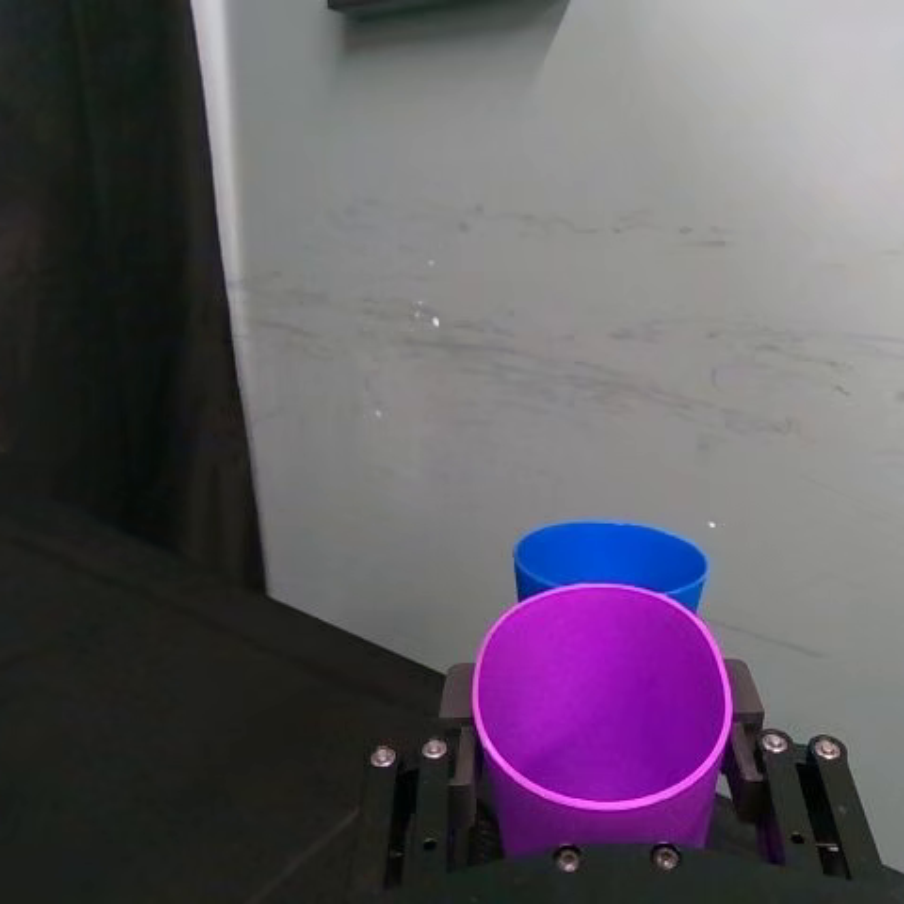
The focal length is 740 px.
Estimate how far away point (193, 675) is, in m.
0.464
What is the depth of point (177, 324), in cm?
87.2
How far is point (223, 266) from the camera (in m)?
0.906
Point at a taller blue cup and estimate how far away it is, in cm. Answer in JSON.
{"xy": [567, 554], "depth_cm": 26.9}
